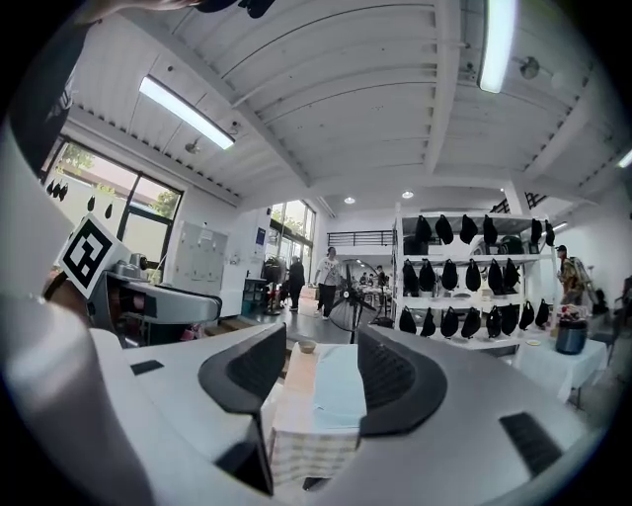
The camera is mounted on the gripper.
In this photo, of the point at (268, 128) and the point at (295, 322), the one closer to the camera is the point at (268, 128).
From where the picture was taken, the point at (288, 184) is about 9 ft away.
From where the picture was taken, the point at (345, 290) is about 5 ft away.
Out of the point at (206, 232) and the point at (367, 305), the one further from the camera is the point at (206, 232).
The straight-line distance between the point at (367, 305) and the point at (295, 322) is 6 ft.
